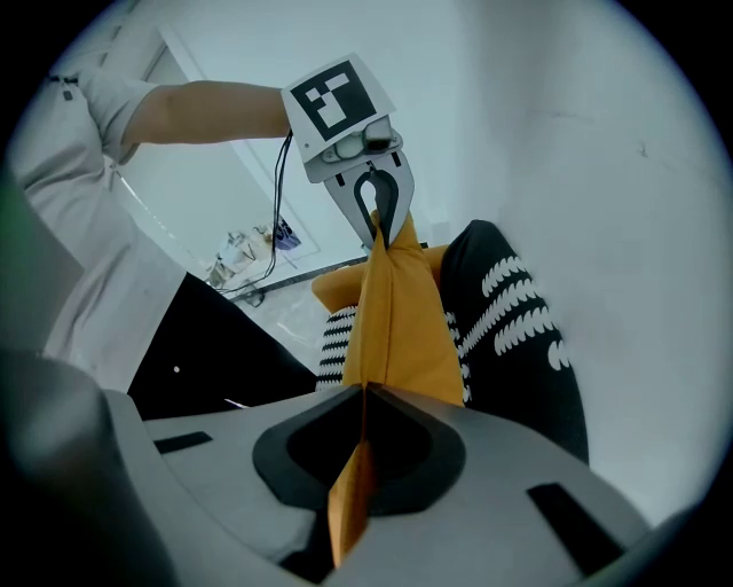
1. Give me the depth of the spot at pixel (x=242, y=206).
Roughly 1.22 metres.
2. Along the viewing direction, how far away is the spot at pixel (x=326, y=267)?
It's roughly 1.57 metres from the lens.
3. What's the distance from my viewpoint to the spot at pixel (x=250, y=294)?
About 1.92 metres.
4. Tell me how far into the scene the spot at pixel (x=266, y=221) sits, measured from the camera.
About 1.34 metres from the camera.
